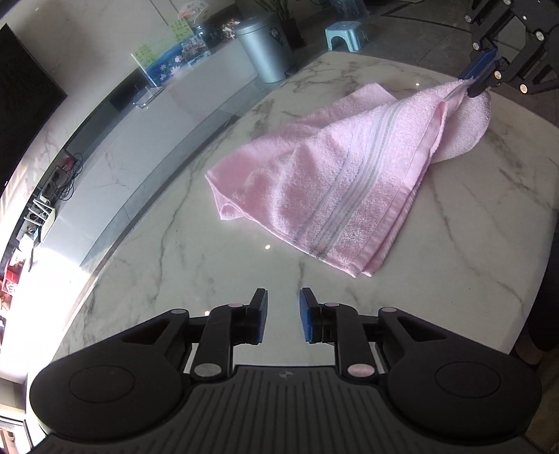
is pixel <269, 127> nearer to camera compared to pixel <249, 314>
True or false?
False.
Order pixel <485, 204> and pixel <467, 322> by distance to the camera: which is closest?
Pixel <467, 322>.
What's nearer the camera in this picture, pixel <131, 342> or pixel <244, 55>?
Pixel <131, 342>.
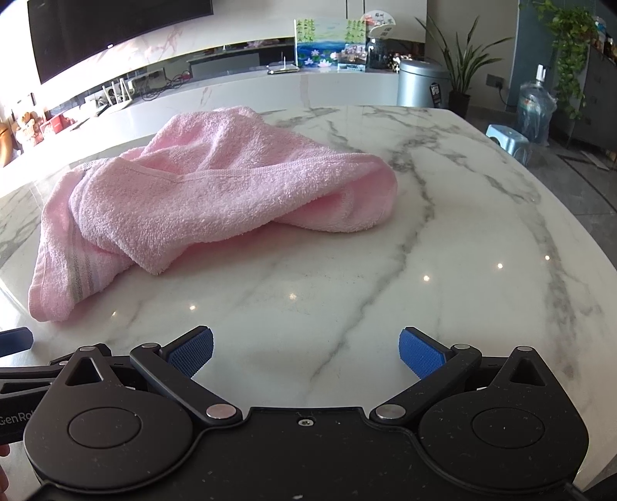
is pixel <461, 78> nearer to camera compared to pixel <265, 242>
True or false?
False.
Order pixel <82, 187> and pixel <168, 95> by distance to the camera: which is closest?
Pixel <82, 187>.
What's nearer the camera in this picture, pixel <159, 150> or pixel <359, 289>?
Pixel <359, 289>.
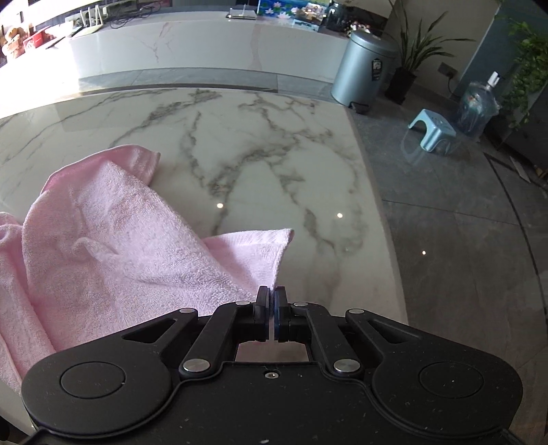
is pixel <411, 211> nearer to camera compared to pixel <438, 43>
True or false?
True.
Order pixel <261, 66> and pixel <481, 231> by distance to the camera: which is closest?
Pixel <481, 231>.
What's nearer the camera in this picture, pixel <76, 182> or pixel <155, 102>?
Pixel <76, 182>.
